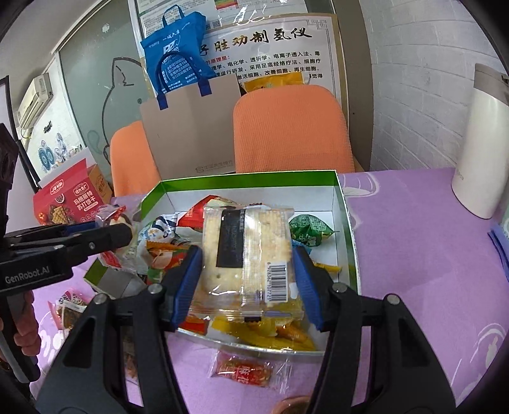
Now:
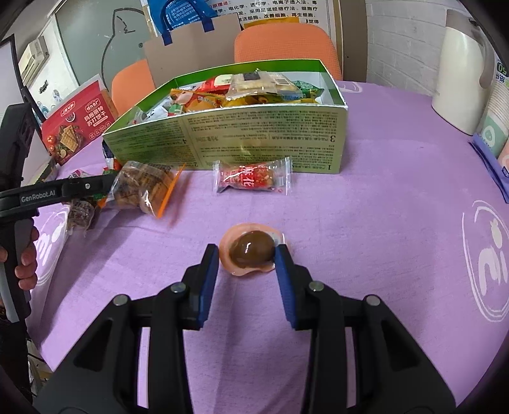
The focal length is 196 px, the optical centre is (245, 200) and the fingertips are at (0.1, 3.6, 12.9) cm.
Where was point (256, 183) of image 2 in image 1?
[251, 382]
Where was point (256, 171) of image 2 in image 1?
[252, 372]
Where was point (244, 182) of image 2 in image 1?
[239, 379]
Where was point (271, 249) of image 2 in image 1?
out of view
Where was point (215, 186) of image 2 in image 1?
[210, 372]
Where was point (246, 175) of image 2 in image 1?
[241, 374]
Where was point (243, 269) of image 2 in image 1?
out of view
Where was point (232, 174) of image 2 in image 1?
[228, 370]
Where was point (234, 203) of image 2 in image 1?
[227, 391]
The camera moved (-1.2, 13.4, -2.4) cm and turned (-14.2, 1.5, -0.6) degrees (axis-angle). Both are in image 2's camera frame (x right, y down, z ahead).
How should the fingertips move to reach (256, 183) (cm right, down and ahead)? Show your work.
Same point in image 1: (251, 382)
Lens distortion: too large to triangulate
Depth by eye ≈ 16.4 cm
Right of the camera = (x - centre x) × depth / focal length = (256 - 245) × 16.4 / 196 = 0.9 cm
Down from the camera = (y - centre y) × depth / focal length = (183 - 200) × 16.4 / 196 = -1.4 cm
From the fingertips = (right, down, depth) - fingertips = (0.9, -1.4, 16.4) - (0.1, 3.6, 12.9) = (0.8, -5.0, 3.5) cm
Between the fingers? no
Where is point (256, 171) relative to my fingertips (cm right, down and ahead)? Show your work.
Same point in image 1: (252, 372)
Lens distortion: too large to triangulate
Depth by eye ≈ 16.2 cm
Right of the camera = (x - centre x) × depth / focal length = (256 - 245) × 16.2 / 196 = 0.9 cm
Down from the camera = (y - centre y) × depth / focal length = (171 - 200) × 16.2 / 196 = -2.4 cm
From the fingertips = (right, down, depth) - fingertips = (0.9, -2.4, 16.2) - (0.1, 3.6, 12.9) = (0.8, -6.0, 3.3) cm
Between the fingers? no
